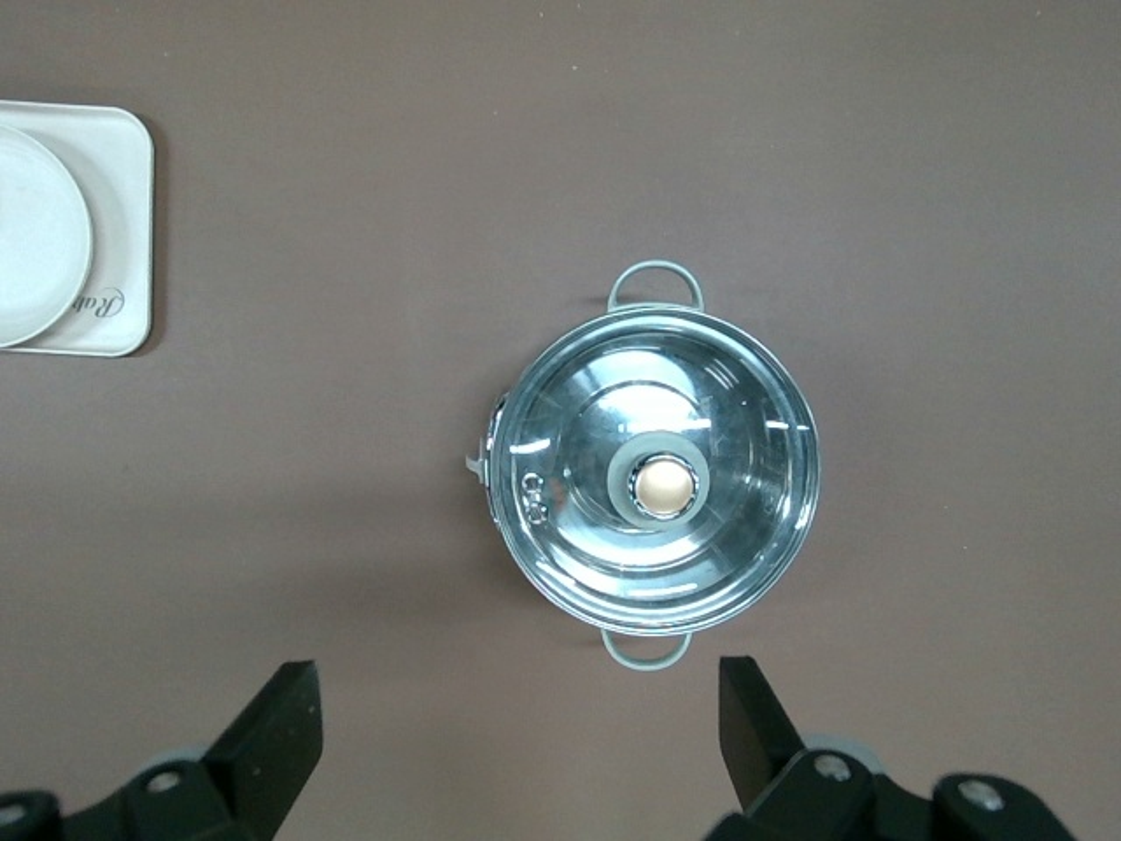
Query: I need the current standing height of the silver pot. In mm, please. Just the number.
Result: 175
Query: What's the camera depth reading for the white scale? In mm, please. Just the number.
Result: 606
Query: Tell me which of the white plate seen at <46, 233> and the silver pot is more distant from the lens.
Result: white plate
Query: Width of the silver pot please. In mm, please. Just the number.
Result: 244
